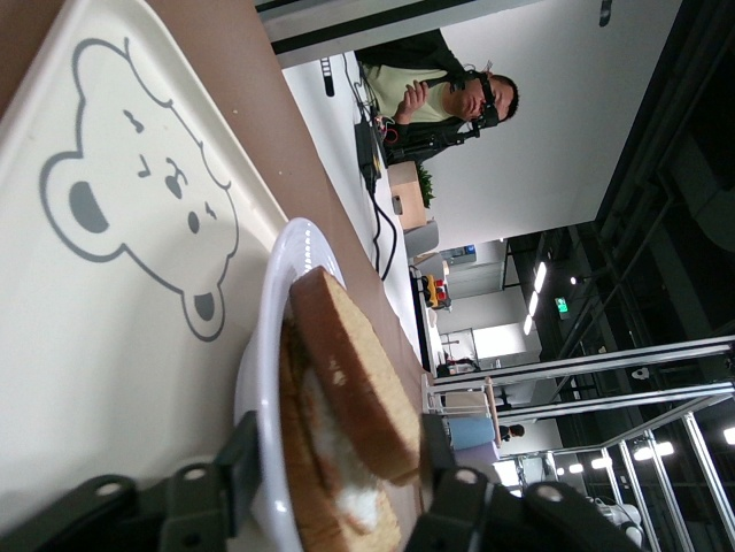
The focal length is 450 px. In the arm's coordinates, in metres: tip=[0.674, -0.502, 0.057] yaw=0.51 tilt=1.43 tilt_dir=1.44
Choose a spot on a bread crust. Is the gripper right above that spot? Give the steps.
Bread crust: at (356, 373)
Going straight down, the gripper lands at: (342, 449)
Offset right in the picture ≈ -0.013 m (measured parallel to the ground, though from here the point appears right of the landing spot)
Offset up in the picture ≈ 0.023 m
Picture right, in the arm's axes = (cos(yaw), sin(yaw)) = (cos(0.51), sin(0.51)) = (0.873, 0.488)
Picture up, in the arm's axes = (-sin(yaw), cos(yaw)) = (-0.488, 0.873)
Move = offset right · picture right + offset up · picture up = -0.013 · (0.873, 0.488) + 0.023 · (-0.488, 0.873) = (-0.023, 0.014) m
New position = tip + move = (0.674, -0.502) + (-0.023, 0.014) = (0.651, -0.488) m
Distance to move = √((-0.023)² + 0.014²) = 0.027 m
Lined up (within 0.02 m)? 0.027 ≥ 0.02, so no
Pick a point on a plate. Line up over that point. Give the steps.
Plate: at (302, 250)
Going straight down, the gripper lands at: (342, 449)
Offset right in the picture ≈ -0.020 m
Offset up in the picture ≈ 0.100 m
Picture right, in the arm's axes = (cos(yaw), sin(yaw)) = (cos(0.51), sin(0.51)) = (0.873, 0.488)
Picture up, in the arm's axes = (-sin(yaw), cos(yaw)) = (-0.488, 0.873)
Move = offset right · picture right + offset up · picture up = -0.020 · (0.873, 0.488) + 0.100 · (-0.488, 0.873) = (-0.066, 0.078) m
New position = tip + move = (0.674, -0.502) + (-0.066, 0.078) = (0.608, -0.424) m
Distance to move = √((-0.066)² + 0.078²) = 0.102 m
Lined up already (within 0.02 m)? 0.102 ≥ 0.02, so no
